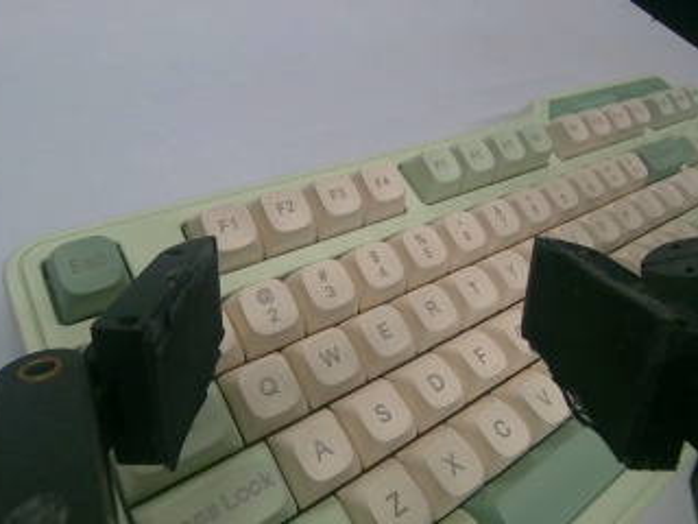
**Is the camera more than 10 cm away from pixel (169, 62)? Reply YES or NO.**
YES

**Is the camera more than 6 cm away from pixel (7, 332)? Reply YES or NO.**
YES

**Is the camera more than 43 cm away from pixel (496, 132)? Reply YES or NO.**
NO

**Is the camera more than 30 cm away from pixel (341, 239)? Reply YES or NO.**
NO

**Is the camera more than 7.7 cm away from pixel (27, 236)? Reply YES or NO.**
YES

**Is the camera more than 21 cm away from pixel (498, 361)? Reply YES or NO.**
NO

